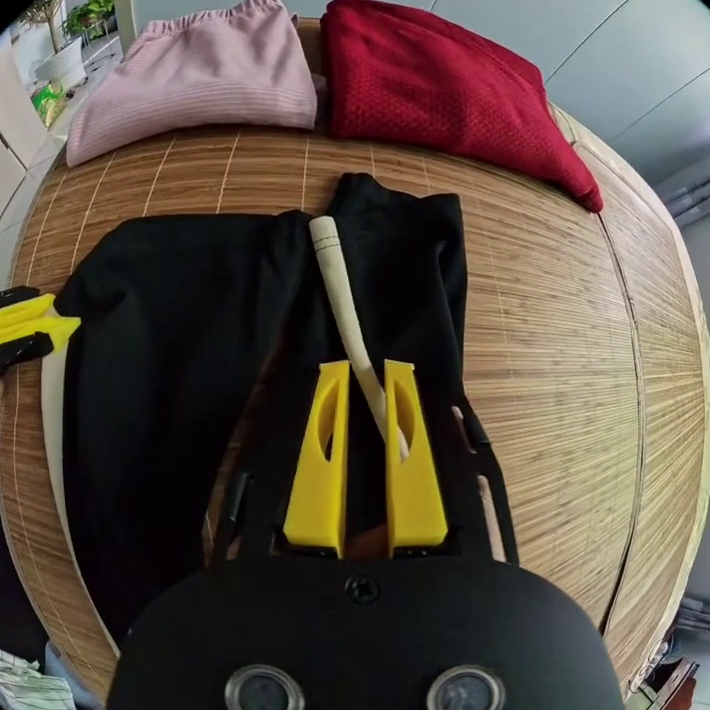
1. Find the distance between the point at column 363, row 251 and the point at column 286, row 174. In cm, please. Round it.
Around 10 centimetres, point to point.
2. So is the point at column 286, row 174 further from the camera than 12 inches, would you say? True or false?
False.
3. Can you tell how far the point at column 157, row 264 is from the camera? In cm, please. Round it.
It's about 17 centimetres away.
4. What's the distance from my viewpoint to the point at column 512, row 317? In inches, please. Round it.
The depth is 9 inches.
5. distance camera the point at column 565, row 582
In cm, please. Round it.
20 centimetres.
